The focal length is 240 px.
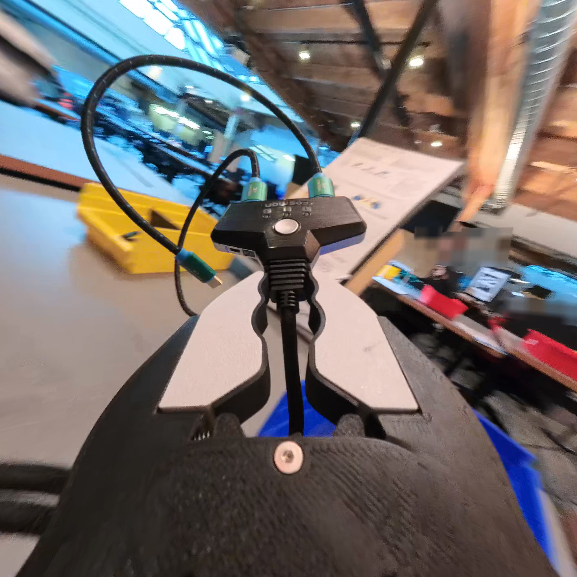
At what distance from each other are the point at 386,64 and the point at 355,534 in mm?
4791

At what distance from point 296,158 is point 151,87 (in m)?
5.108

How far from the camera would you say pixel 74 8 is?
4.000 metres

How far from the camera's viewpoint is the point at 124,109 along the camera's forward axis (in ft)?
15.375

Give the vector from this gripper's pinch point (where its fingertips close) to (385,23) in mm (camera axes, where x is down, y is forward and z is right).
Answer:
(-3228, 2816, 1185)

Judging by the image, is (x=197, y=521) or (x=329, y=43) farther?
(x=329, y=43)

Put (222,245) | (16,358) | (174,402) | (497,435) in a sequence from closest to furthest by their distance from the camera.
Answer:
(174,402), (222,245), (16,358), (497,435)

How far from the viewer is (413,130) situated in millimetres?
4993

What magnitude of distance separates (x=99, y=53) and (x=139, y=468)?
6.912 m

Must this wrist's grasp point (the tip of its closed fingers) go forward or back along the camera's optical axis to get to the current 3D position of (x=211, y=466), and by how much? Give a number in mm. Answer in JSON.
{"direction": "back", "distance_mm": 96}

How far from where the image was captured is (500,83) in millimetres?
2570

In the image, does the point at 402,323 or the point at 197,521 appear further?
the point at 402,323

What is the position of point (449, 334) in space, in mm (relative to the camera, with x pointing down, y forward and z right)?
(279, 1456, 968)

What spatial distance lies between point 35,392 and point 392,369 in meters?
0.316

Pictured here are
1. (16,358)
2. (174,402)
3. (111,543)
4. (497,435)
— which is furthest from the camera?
(497,435)

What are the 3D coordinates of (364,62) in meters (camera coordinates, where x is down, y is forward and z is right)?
(-3.896, 4.182, 1.306)

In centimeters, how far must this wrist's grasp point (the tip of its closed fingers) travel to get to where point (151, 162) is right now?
513.8

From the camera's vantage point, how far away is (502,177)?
4.030 meters

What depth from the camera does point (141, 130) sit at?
4136 mm

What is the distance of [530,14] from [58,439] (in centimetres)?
347.9

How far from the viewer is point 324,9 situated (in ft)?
11.259

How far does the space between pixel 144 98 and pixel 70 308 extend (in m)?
6.599

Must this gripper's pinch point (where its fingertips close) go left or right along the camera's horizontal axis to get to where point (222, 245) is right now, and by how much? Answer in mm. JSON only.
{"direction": "left", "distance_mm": 42}

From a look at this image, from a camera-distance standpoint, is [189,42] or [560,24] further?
[189,42]

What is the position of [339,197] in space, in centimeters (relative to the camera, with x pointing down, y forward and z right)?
(-6.1, 16.3, 3.4)

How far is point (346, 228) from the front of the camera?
146mm

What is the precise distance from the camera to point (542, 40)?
174.8cm
